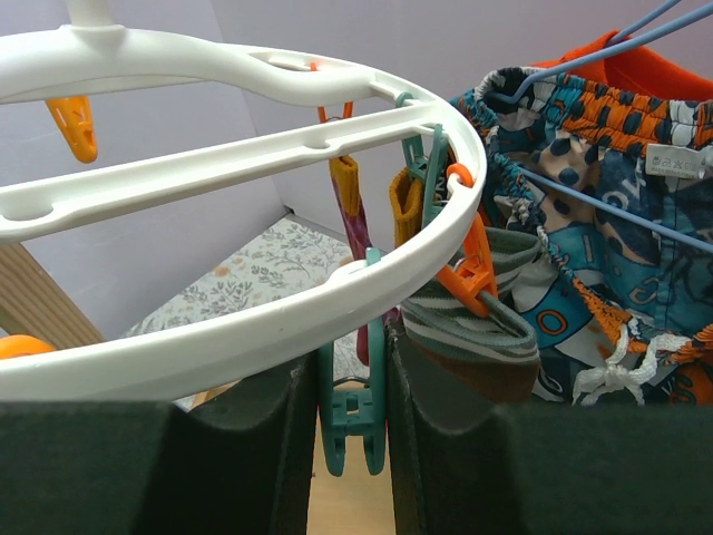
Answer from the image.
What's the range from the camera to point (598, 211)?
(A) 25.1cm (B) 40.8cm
(A) 25.1cm
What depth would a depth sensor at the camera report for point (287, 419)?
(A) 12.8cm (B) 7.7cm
(B) 7.7cm
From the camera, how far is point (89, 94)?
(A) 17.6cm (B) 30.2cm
(A) 17.6cm
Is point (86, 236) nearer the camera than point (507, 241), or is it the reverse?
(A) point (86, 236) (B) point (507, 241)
(B) point (507, 241)
